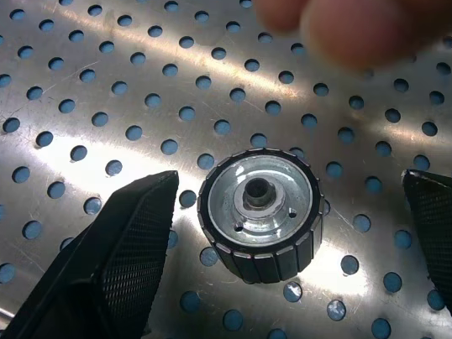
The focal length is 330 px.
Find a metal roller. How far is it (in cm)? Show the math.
Position in the image: (260, 226)
Endpoints: (231, 156), (299, 271)
Apparent size = sqrt((299 - 231)^2 + (271 - 156)^2) = 134 px
Actual size: about 4.0 cm
Depth = focal length * actual size / apparent size = 330 * 4.0 / 134 = 9.9 cm
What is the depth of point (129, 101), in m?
0.14
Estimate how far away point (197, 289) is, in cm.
10.6
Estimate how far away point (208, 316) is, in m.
0.10
